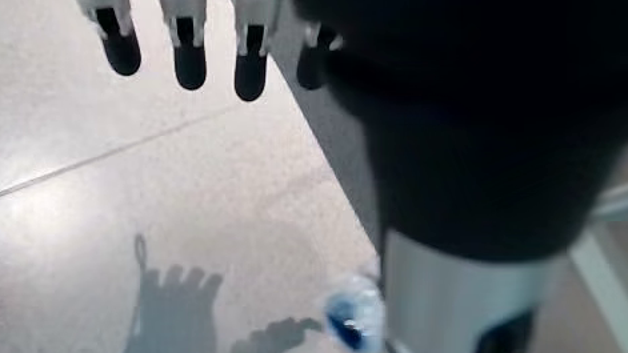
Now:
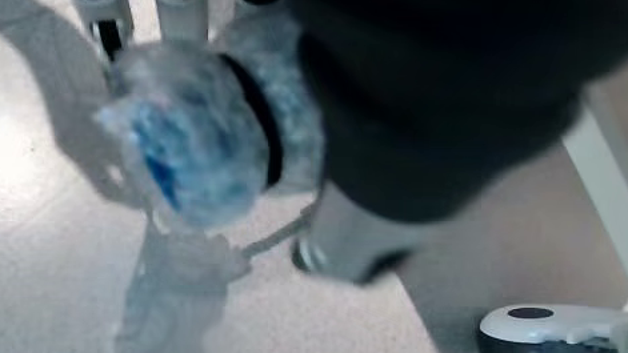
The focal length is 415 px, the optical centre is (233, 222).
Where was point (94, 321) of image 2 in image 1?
out of view
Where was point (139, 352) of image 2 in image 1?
out of view
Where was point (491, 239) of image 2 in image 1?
hidden
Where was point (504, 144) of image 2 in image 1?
on the gripper
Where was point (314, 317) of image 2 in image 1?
out of view
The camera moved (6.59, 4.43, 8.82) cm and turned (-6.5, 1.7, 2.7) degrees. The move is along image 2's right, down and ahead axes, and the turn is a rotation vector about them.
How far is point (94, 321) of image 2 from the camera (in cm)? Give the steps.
In image 1: out of view, so can't triangulate
Depth: about 36.7 cm
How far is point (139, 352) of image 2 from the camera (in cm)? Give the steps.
In image 1: out of view, so can't triangulate
Depth: about 37.5 cm
